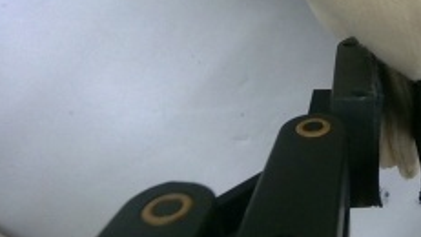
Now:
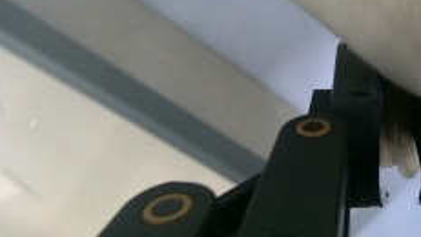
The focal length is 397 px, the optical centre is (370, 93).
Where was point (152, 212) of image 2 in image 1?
on the gripper
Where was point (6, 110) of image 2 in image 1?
out of view
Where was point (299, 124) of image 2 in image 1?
on the gripper
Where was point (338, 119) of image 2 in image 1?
on the gripper
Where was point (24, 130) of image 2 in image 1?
out of view
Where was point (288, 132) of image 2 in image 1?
on the gripper
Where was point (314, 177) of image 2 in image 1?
on the gripper
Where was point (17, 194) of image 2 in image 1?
out of view
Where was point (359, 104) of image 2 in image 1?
on the gripper
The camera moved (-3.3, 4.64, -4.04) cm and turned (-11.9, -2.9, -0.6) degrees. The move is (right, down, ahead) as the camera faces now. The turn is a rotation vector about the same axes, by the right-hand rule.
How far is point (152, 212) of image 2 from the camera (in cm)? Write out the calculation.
In image 1: it moves with the camera, so can't triangulate
Depth by eye ~ 5.9 cm
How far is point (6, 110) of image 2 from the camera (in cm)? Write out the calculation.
In image 1: out of view, so can't triangulate
Depth by eye ~ 19.9 cm
